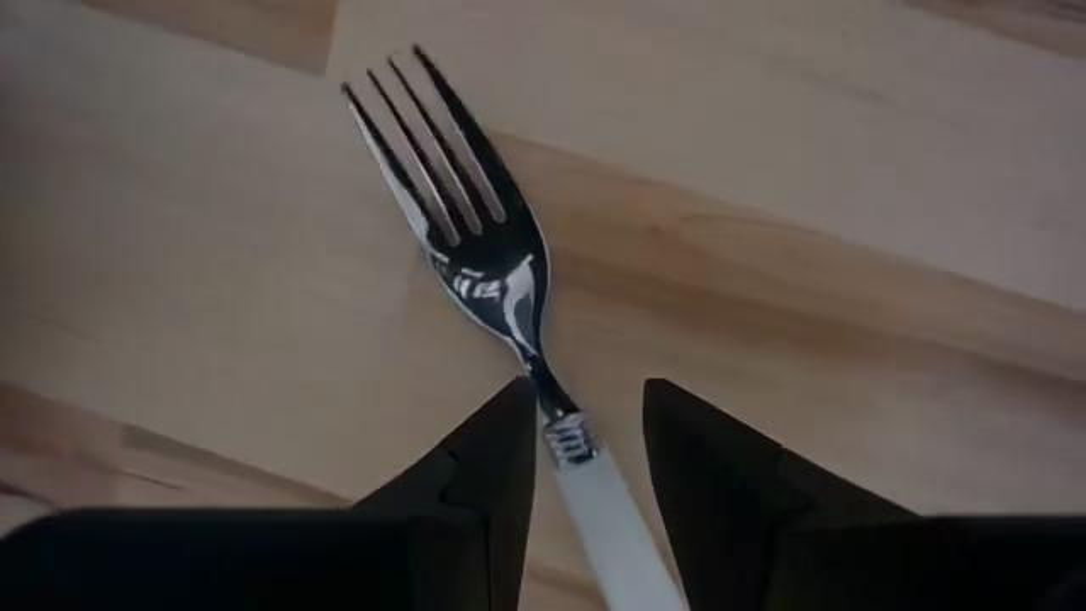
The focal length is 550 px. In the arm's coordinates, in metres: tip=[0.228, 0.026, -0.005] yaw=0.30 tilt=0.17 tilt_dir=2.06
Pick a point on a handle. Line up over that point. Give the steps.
Handle: at (594, 510)
Where the gripper would land: (594, 390)
Offset right in the picture ≈ 0.001 m
Offset up in the picture ≈ -0.028 m
Picture right, in the arm's axes = (cos(yaw), sin(yaw)) = (cos(0.30), sin(0.30)) = (0.955, 0.296)
Picture up, in the arm's axes = (-sin(yaw), cos(yaw)) = (-0.296, 0.955)
Move = offset right × picture right + offset up × picture up = 0.001 × (0.955, 0.296) + (-0.028) × (-0.296, 0.955) = (0.009, -0.026) m
Target = tip + move = (0.228, 0.026) + (0.009, -0.026) = (0.237, 0.000) m
Distance to move = √(0.009² + (-0.026)²) = 0.028 m
Lined up already (within 0.02 m)? 0.028 ≥ 0.02, so no
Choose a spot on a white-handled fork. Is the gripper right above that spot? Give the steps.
White-handled fork: at (482, 253)
Where the gripper would land: (594, 390)
Offset right in the picture ≈ -0.022 m
Offset up in the picture ≈ 0.029 m
Picture right, in the arm's axes = (cos(yaw), sin(yaw)) = (cos(0.30), sin(0.30)) = (0.955, 0.296)
Picture up, in the arm's axes = (-sin(yaw), cos(yaw)) = (-0.296, 0.955)
Move = offset right × picture right + offset up × picture up = -0.022 × (0.955, 0.296) + 0.029 × (-0.296, 0.955) = (-0.030, 0.021) m
Target = tip + move = (0.228, 0.026) + (-0.030, 0.021) = (0.198, 0.047) m
Distance to move = √((-0.030)² + 0.021²) = 0.037 m
Lined up (within 0.02 m)? 0.037 ≥ 0.02, so no
